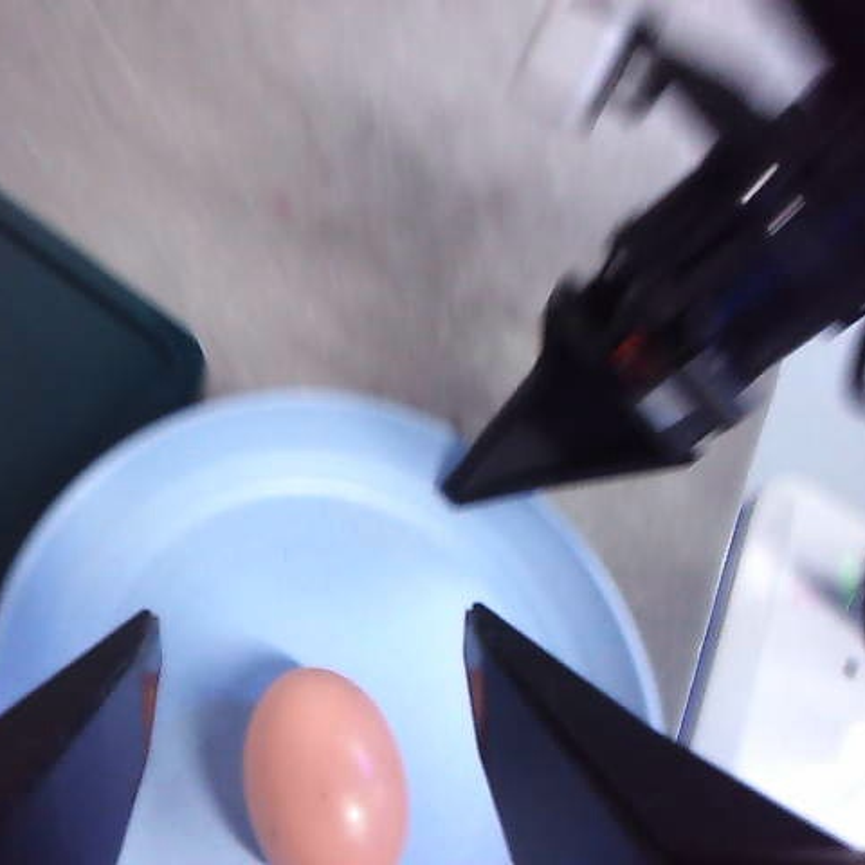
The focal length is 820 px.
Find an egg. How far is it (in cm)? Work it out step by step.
Pixel: (323, 766)
Edge pixels: (244, 765), (402, 765)
Size in pixels = 402 - 244 = 158 px
Actual size ≈ 4.2 cm
Distance from the camera = focal length * actual size / size in pixels = 820 * 4.2 / 158 = 21.8 cm
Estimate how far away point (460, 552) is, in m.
0.293
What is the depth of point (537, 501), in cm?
27.5
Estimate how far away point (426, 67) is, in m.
0.492
